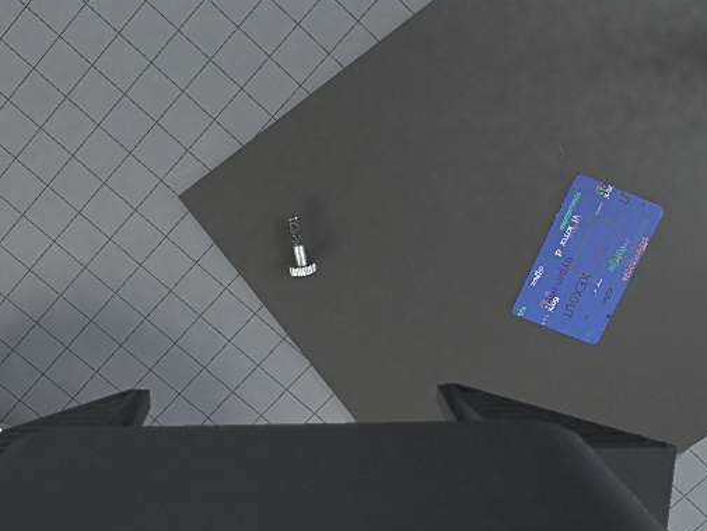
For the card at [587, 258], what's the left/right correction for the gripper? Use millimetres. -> right 166
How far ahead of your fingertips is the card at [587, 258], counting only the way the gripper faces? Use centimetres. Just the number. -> 16.2
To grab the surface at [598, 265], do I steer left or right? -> right
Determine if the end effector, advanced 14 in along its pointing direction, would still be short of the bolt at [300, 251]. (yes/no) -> No.
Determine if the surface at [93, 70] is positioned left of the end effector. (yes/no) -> Yes.
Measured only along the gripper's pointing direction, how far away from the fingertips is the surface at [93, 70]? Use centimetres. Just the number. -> 17.0
